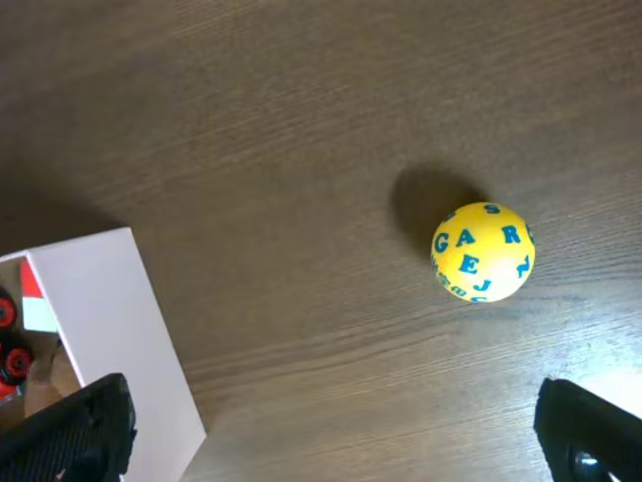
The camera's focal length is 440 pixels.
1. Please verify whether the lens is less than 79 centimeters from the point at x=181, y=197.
yes
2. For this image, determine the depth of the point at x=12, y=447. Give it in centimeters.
It's 6.3 centimeters away.
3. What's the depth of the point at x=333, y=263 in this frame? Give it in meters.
Estimated at 0.334 meters.
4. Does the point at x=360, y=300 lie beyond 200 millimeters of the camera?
yes
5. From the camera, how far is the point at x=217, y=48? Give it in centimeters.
It's roughly 31.9 centimeters from the lens.
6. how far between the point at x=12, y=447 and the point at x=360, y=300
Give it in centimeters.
Roughly 28.3 centimeters.
